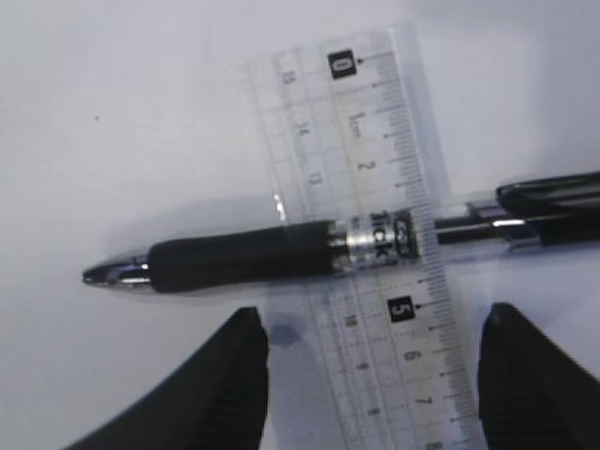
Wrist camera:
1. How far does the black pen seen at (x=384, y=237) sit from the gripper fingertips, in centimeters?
1.9 centimeters
